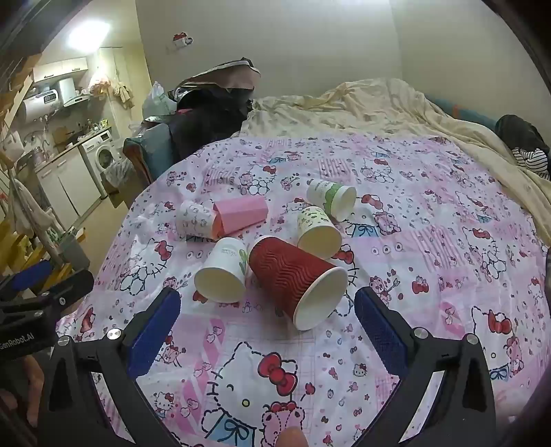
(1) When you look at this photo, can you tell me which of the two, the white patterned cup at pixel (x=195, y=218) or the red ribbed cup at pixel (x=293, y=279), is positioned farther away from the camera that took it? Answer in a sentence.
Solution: As for the white patterned cup at pixel (x=195, y=218) and the red ribbed cup at pixel (x=293, y=279), the farther away is the white patterned cup.
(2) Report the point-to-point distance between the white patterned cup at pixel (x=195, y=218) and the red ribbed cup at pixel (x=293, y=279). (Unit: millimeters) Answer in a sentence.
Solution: A string stretched from the white patterned cup at pixel (x=195, y=218) to the red ribbed cup at pixel (x=293, y=279) would measure 228 mm.
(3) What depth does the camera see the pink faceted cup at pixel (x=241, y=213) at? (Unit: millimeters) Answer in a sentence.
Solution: The distance from the camera to the pink faceted cup at pixel (x=241, y=213) is 393 mm.
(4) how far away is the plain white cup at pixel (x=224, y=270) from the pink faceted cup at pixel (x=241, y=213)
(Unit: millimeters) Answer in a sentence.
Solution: A string stretched from the pink faceted cup at pixel (x=241, y=213) to the plain white cup at pixel (x=224, y=270) would measure 160 mm.
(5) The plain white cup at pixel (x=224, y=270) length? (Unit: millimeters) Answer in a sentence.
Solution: The actual length of the plain white cup at pixel (x=224, y=270) is close to 98 mm.
